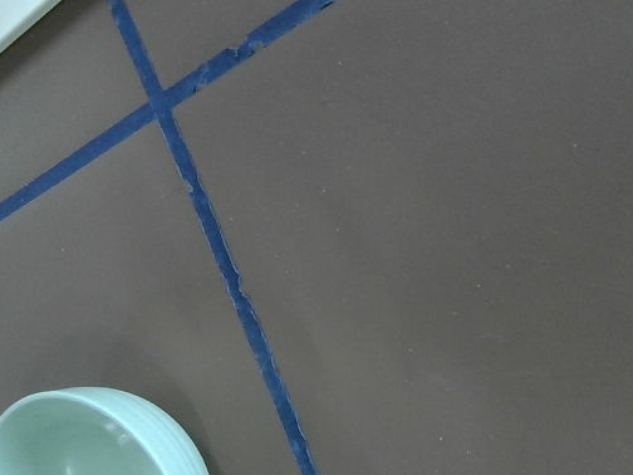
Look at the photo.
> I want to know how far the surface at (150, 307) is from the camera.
about 31.1 centimetres
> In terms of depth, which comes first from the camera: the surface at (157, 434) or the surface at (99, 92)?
the surface at (157, 434)
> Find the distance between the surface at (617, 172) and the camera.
about 22.6 centimetres
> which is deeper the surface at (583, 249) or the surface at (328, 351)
the surface at (328, 351)
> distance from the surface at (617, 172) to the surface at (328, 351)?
about 14.2 centimetres
